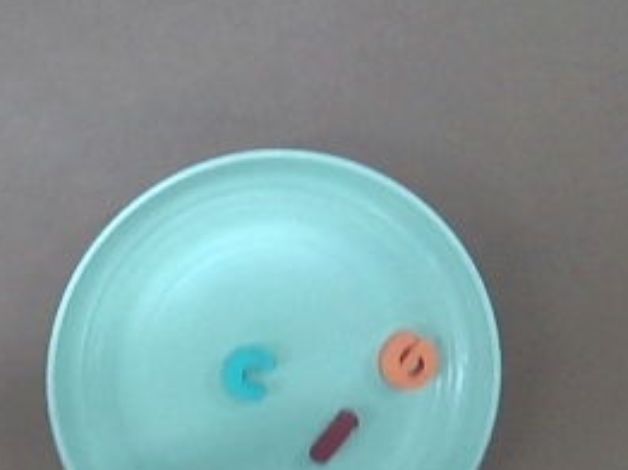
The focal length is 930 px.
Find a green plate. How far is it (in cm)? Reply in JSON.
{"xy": [286, 260], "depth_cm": 41.5}
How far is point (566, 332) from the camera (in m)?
0.430
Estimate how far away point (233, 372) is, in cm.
41.8
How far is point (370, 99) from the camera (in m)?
0.412
